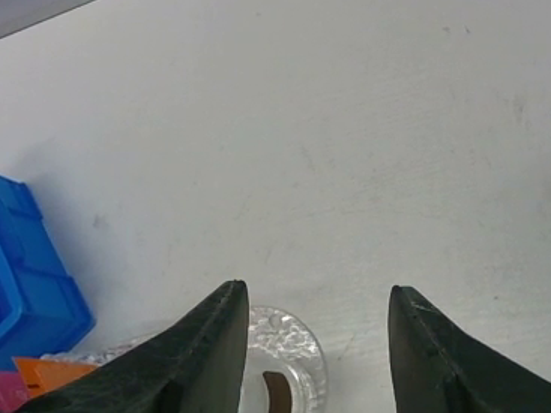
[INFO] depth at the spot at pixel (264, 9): 54.7 centimetres
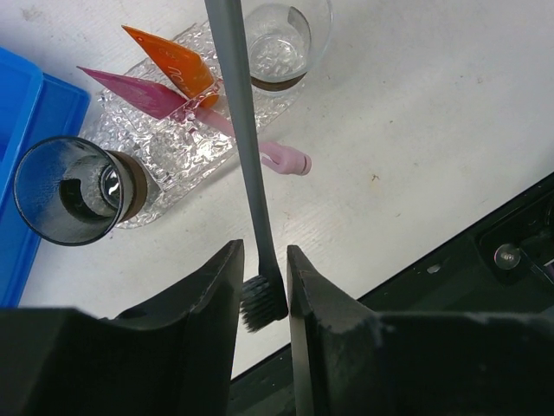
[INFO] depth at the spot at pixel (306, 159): 20.7 centimetres
